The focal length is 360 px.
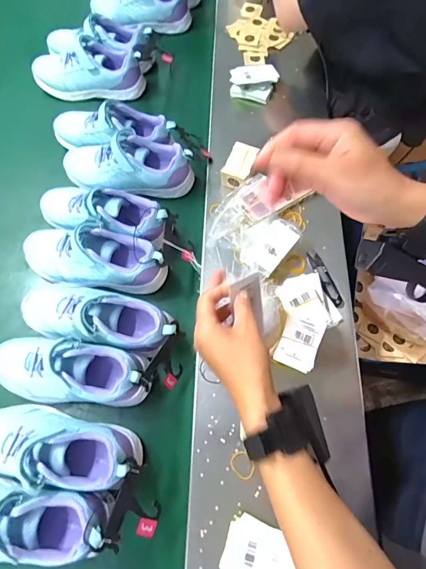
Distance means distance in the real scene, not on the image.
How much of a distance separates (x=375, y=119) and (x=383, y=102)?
0.292 ft

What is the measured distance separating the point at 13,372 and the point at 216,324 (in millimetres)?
345

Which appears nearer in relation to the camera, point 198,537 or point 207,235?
point 198,537

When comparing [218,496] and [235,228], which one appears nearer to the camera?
[218,496]

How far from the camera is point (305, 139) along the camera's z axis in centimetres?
28.6

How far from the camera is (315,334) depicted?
0.474 meters

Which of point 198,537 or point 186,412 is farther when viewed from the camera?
point 186,412

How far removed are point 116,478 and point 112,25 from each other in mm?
896

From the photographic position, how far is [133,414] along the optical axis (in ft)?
1.711

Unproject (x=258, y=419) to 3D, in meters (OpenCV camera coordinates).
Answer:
(0.038, 0.111, 0.293)

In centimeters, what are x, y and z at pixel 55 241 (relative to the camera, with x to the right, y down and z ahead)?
(-26.2, -7.2, 59.0)

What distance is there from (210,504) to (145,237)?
39.6 centimetres

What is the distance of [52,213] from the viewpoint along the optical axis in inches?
24.67

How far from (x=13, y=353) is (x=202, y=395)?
0.280 m

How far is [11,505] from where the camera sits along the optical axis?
426 mm

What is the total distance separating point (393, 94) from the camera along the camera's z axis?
774 mm

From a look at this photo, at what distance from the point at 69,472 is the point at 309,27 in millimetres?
825

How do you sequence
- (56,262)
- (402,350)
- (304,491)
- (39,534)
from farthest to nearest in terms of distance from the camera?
1. (402,350)
2. (56,262)
3. (39,534)
4. (304,491)

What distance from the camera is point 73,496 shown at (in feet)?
1.443

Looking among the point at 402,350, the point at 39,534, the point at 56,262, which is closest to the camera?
the point at 39,534

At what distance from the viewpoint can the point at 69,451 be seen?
472 mm

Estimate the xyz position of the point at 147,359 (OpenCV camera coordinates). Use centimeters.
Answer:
(-10.0, 11.4, 54.3)

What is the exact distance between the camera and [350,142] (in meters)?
0.275
